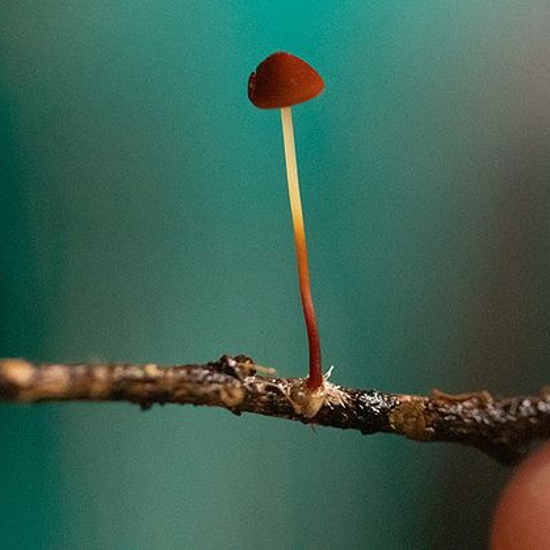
Tell me the actual length of the mushroom at column 285, row 93.
A: 9.2 centimeters
B: 3.0 centimeters
C: 5.3 centimeters
D: 1.7 centimeters
B: 3.0 centimeters
What is the length of the mushroom stem at column 301, row 251 at its widest or tallest, whichever is longer?
A: 0.4 centimeters
B: 0.7 centimeters
C: 2.5 centimeters
D: 1.4 centimeters
C: 2.5 centimeters
